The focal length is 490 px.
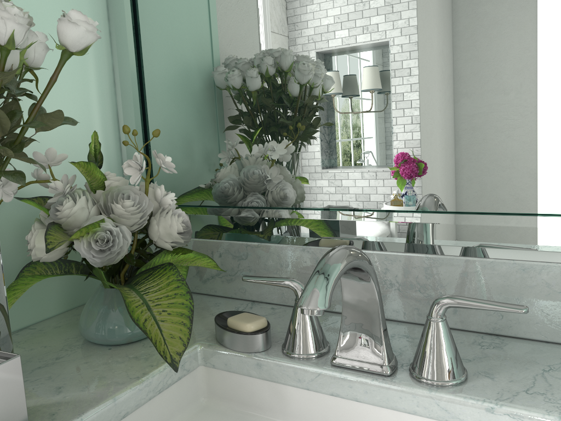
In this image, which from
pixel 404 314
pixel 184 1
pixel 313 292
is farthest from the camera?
pixel 184 1

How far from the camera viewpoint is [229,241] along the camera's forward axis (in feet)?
3.58

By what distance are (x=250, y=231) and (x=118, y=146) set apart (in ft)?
1.40

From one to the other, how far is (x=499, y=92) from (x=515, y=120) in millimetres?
52

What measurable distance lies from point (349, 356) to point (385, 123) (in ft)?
1.36

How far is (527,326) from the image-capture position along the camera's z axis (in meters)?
0.80

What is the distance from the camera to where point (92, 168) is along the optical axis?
2.79 feet

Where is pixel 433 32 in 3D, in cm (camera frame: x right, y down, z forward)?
(26, -27, 83)

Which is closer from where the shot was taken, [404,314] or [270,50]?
[404,314]

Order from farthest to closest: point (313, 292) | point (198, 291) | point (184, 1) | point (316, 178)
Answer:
point (198, 291), point (184, 1), point (316, 178), point (313, 292)

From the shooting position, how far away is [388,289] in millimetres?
916

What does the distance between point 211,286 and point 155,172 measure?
0.31 metres

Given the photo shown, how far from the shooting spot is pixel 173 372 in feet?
2.67

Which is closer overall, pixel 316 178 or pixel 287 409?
pixel 287 409

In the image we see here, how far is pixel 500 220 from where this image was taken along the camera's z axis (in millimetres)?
805

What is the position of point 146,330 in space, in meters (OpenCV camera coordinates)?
(-0.20, 0.22, 0.74)

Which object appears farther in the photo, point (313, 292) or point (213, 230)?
point (213, 230)

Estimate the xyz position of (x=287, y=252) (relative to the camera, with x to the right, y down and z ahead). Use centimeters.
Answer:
(2, 13, 102)

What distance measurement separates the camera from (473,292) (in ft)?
2.76

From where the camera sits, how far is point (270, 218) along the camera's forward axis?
1026 millimetres

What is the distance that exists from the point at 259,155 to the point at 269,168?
0.03 meters

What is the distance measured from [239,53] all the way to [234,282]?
1.65 feet

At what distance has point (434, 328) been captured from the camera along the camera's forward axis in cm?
69
